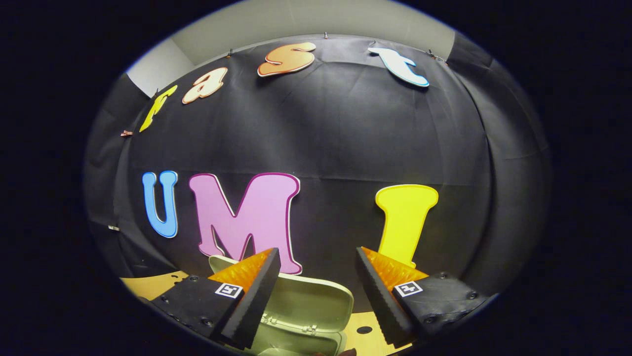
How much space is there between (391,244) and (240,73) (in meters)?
0.742

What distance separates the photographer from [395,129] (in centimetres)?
30.3

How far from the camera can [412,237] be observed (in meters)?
0.292

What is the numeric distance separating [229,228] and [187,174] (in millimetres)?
241

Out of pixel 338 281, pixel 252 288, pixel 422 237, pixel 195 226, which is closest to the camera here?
pixel 252 288

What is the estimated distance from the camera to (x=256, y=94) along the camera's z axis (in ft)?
1.180

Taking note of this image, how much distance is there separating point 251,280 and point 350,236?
0.263 metres

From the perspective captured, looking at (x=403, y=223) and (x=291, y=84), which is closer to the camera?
(x=403, y=223)

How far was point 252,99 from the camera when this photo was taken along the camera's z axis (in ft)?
1.181

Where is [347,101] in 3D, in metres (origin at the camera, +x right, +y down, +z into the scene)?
(0.073, -0.217, 0.320)

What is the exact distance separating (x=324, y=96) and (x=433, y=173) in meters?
0.325

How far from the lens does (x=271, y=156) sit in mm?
339

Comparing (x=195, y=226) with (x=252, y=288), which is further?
(x=195, y=226)

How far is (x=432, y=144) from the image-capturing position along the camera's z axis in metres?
0.290

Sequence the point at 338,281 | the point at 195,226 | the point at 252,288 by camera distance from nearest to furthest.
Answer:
1. the point at 252,288
2. the point at 338,281
3. the point at 195,226

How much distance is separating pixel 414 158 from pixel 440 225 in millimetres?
194

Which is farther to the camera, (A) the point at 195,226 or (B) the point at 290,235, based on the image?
(A) the point at 195,226

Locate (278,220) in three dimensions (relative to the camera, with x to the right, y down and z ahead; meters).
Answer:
(-0.080, 0.089, 0.330)

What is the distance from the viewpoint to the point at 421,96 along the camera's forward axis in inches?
11.72

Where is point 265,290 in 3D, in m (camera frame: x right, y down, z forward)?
(-0.035, 0.084, 0.084)

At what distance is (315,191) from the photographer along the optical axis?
32.3 cm

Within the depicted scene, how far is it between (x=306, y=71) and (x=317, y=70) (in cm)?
3.1

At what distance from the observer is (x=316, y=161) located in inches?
12.78
